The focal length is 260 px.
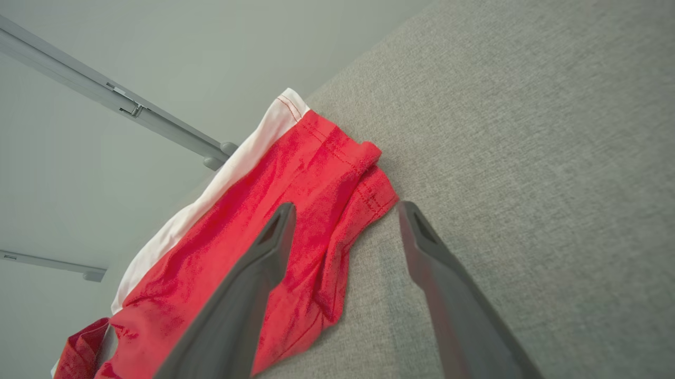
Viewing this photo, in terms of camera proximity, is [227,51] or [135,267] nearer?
[135,267]

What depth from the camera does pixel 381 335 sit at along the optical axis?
12.2cm

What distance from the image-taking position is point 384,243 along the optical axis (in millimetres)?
141

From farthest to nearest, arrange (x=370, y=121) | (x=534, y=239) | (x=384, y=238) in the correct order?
1. (x=370, y=121)
2. (x=384, y=238)
3. (x=534, y=239)

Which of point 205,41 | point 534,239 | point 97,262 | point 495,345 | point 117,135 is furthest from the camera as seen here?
point 97,262

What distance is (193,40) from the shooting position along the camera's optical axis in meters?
0.46

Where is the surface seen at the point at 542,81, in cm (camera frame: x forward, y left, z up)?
(13.2, -10.6, 5.5)

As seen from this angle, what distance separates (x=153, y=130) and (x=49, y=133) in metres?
0.22

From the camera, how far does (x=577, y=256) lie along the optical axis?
0.313 feet

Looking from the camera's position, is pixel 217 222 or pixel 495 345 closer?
pixel 495 345

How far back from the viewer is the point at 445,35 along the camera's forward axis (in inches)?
7.52

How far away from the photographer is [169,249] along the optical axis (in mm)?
215

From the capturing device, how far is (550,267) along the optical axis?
0.323 ft

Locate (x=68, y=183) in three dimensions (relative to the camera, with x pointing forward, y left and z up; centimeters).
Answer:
(66.2, 71.9, 1.2)

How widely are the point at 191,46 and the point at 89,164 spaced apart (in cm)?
44.0

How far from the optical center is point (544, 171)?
0.11 meters

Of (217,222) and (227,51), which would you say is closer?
(217,222)

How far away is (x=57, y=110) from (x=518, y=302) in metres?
0.79

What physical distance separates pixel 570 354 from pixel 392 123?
0.14 m

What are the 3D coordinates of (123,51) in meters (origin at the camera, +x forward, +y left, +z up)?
(0.447, 0.383, 0.244)

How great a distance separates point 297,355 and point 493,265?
0.11 metres

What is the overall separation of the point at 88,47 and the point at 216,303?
0.61 m

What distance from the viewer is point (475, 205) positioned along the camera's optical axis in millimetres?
124
